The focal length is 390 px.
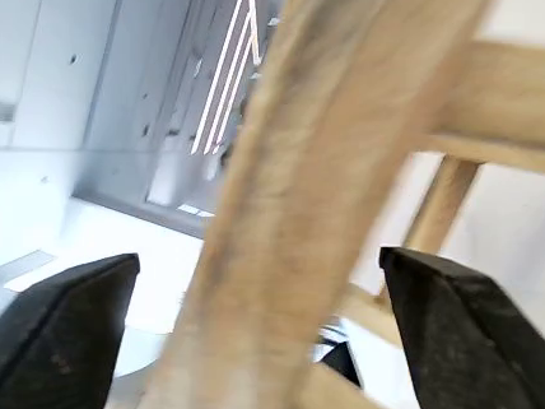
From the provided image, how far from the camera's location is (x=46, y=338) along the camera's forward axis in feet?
0.202

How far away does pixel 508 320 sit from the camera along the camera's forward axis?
62mm

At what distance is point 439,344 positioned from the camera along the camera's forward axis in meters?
0.070

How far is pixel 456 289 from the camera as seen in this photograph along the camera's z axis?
0.222 feet

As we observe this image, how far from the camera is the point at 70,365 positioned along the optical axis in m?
0.067

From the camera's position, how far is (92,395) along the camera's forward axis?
0.244ft

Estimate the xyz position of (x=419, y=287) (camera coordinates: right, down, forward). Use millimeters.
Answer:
(31, 17, 80)

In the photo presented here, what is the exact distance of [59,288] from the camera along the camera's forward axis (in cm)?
7.1

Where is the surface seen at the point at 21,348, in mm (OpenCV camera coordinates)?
(-38, 22, 58)

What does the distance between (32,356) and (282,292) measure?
0.167 feet

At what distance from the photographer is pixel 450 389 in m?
0.067

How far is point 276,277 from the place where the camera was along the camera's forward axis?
9.0cm

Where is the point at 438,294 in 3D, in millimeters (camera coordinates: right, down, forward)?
(31, 17, 72)
